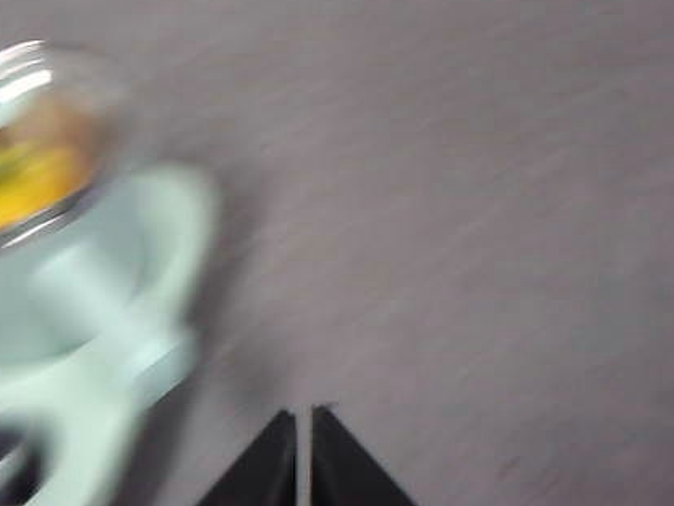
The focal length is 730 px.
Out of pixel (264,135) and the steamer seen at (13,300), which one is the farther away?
Pixel (264,135) is the more distant one.

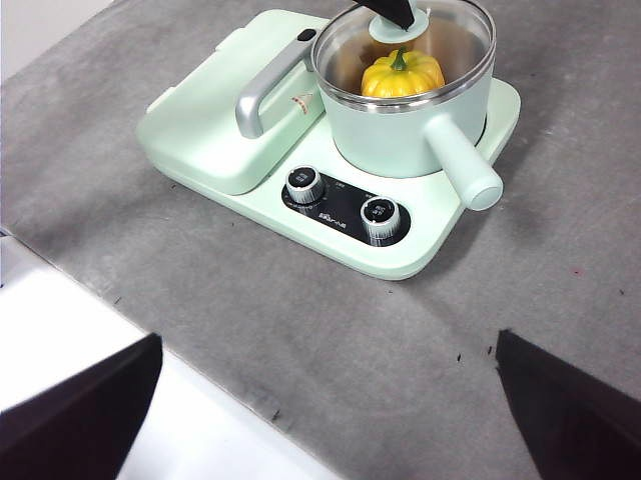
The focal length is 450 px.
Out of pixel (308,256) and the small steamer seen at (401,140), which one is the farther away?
Pixel (308,256) is the more distant one.

